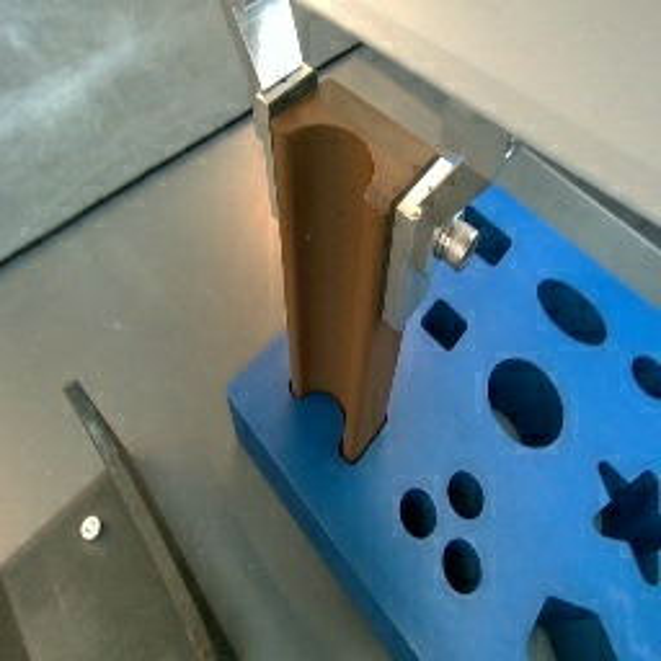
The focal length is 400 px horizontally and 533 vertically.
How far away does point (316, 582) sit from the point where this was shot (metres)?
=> 0.229 metres.
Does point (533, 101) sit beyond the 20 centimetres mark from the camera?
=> No.
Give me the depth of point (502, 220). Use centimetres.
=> 28.9 centimetres.
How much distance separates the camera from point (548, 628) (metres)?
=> 0.220 metres.
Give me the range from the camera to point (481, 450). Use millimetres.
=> 215 millimetres.
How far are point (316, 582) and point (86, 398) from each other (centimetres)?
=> 14.4 centimetres.
